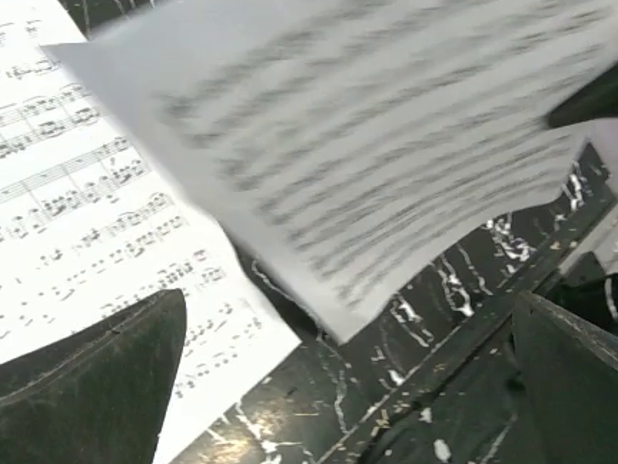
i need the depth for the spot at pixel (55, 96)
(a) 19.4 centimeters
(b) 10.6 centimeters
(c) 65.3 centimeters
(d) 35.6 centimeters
d

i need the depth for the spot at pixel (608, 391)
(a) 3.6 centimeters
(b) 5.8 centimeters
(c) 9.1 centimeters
c

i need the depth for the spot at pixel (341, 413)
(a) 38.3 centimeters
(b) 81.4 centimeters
a

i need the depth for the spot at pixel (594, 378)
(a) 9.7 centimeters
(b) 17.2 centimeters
a

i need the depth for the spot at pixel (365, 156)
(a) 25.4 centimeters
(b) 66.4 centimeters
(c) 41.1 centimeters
a

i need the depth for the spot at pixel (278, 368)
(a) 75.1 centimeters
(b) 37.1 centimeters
b

